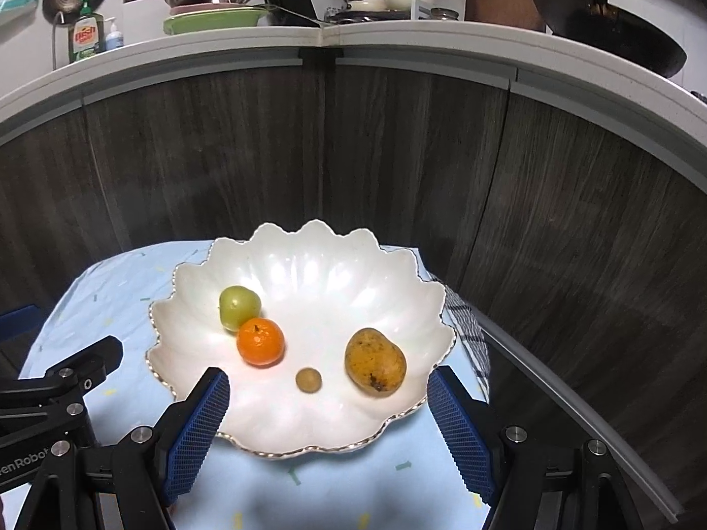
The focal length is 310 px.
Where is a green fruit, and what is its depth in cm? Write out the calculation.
Position in the image: (240, 303)
Edge pixels: (219, 318), (255, 293)
Size in pixels = sqrt((255 - 219)^2 + (318 - 293)^2) = 44 px
Physical size: about 4.5 cm
Distance from the camera = focal length * physical size / size in pixels = 310 * 4.5 / 44 = 31.7 cm
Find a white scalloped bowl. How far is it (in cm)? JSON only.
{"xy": [324, 285], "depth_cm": 37.9}
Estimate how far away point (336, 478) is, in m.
0.220
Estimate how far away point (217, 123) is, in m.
0.471
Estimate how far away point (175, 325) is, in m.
0.286
